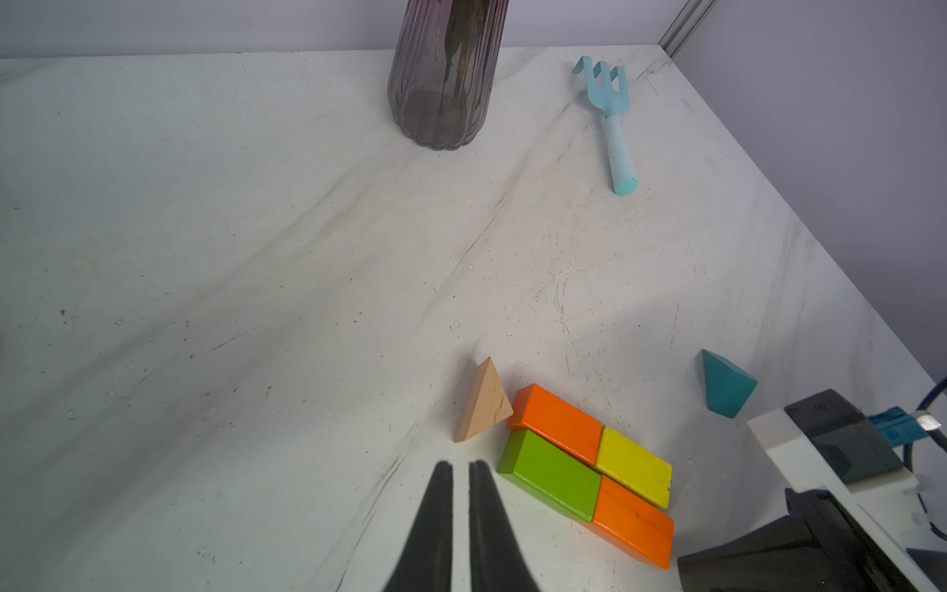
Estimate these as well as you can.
Input: Side offset from my fingertips to the orange block seen at x=544, y=414?
Output: 56 millimetres to the right, more or less.
Input: Can you tell me the distance from the gripper's fingers to the teal triangle seen at x=728, y=383?
Output: Close to 324 millimetres.
Input: How deep is the orange block seen at x=544, y=414 relative to the fingertips, in the gripper's pointing direction?
Output: Roughly 112 millimetres.
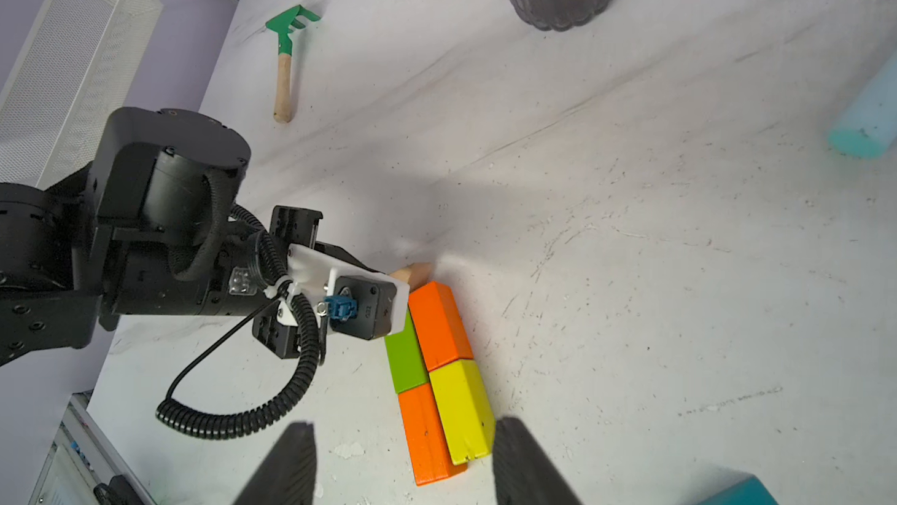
Input: Side offset from my fingertips to the green block seen at x=408, y=370?
Output: 6 millimetres to the right, more or less.
Input: Can you tell me the distance from the gripper's fingers to the yellow block seen at x=457, y=385?
Output: Close to 225 millimetres.
Input: How deep is the green block seen at x=408, y=370 relative to the fingertips, in the gripper's pointing direction?
Output: Roughly 177 millimetres.
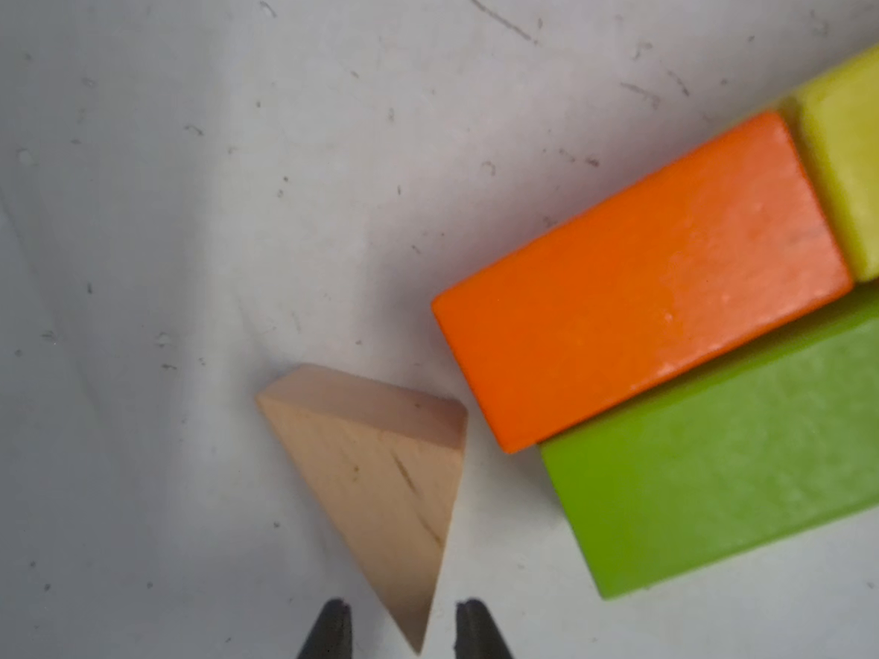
Input: Side offset from my fingertips to the orange block seen at x=701, y=256?
Output: 46 millimetres to the right, more or less.
Input: Can you tell me the distance from the gripper's fingers to the tan triangle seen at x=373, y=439?
Output: Close to 35 millimetres.
Input: How deep is the orange block seen at x=701, y=256 relative to the fingertips, in the gripper's pointing direction?
Output: Roughly 14 millimetres.
